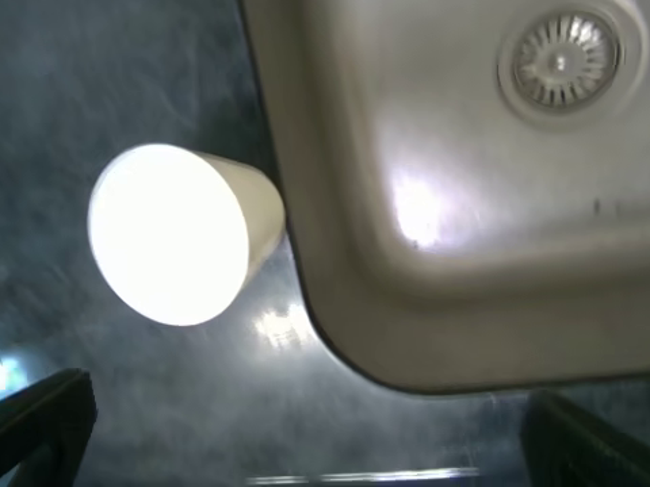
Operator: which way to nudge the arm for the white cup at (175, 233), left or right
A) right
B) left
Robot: B) left
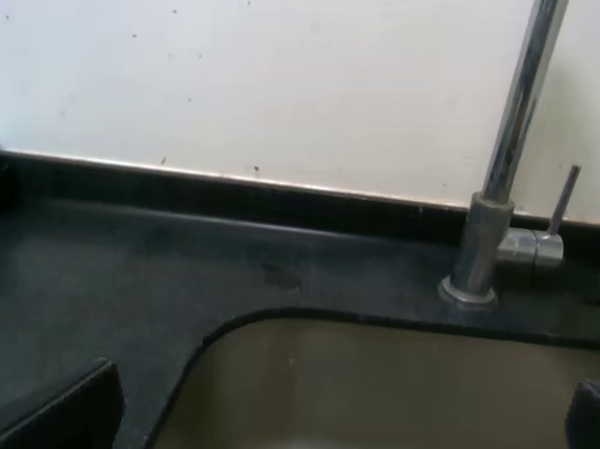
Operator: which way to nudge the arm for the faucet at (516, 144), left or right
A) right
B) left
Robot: A) right
